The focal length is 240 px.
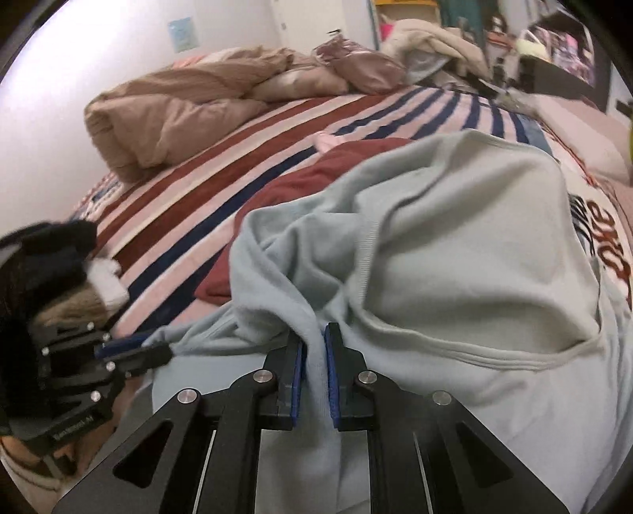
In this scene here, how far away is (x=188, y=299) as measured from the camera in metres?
0.207

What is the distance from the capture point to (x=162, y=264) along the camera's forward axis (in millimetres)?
248

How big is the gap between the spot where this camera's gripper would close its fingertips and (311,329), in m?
0.024

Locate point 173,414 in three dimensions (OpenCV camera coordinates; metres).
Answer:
(-0.041, 0.043, 0.054)

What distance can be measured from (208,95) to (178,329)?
2.098 ft

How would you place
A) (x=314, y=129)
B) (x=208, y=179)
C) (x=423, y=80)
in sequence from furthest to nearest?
(x=423, y=80) → (x=314, y=129) → (x=208, y=179)

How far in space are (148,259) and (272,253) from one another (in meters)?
0.229

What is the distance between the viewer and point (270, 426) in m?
0.063

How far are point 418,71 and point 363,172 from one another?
5.012 feet

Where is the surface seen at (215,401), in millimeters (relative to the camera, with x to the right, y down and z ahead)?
(-32, 43, 66)

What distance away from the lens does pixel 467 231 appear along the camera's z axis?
4.11 inches

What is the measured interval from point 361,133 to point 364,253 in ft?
1.261

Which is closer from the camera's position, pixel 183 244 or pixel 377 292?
pixel 377 292

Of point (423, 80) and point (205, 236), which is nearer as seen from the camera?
point (205, 236)

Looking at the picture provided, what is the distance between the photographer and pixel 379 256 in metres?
0.113

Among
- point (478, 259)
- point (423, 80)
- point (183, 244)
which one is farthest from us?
point (423, 80)

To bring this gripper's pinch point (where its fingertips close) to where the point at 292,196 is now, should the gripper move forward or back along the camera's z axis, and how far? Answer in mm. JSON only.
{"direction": "forward", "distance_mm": 68}

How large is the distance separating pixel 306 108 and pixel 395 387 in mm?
715

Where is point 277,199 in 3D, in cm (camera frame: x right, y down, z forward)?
(-3.0, -5.8, 20.2)

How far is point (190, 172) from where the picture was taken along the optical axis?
420 mm

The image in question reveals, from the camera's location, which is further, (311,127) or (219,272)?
(311,127)

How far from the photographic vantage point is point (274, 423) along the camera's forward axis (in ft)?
0.205

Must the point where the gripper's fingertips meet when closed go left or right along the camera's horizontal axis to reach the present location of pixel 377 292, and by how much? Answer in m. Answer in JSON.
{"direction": "right", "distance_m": 0.029}

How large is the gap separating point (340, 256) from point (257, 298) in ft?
0.148

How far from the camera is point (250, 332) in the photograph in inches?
4.77

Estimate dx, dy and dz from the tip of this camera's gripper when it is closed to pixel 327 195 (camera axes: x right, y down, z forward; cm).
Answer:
(0.8, -8.0, 1.1)

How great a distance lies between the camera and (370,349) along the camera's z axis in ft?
0.345
